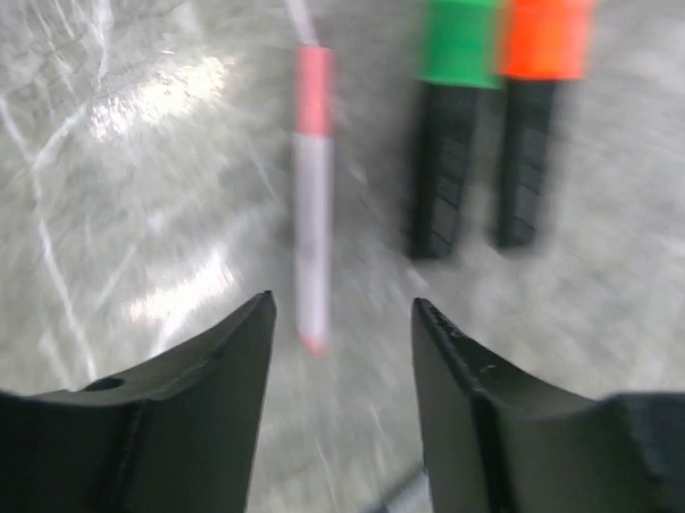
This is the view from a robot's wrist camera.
If a level laser beam moves upward across the image from its bottom, which of the pink cap at (314, 58) or the white-pink pen at (314, 142) does it cross first?
(A) the pink cap
(B) the white-pink pen
(B) the white-pink pen
From the camera's viewpoint, would 'go right of the white-pink pen at (314, 142)' be a good hint for finding the green cap at (462, 13)?
(A) yes
(B) no
(A) yes
If a cloth were dragged sideways across the view toward the left, which would be the final one it met, the pink cap at (314, 58) or the green cap at (462, 13)?
(A) the green cap
(B) the pink cap
(B) the pink cap
